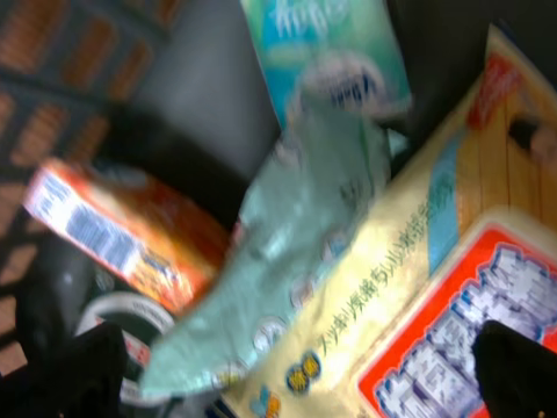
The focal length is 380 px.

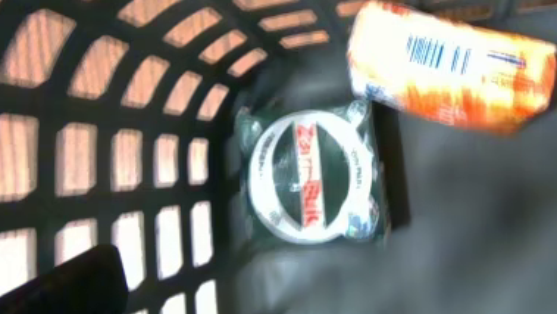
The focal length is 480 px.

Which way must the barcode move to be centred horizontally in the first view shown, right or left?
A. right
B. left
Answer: A
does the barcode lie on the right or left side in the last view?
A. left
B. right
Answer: B
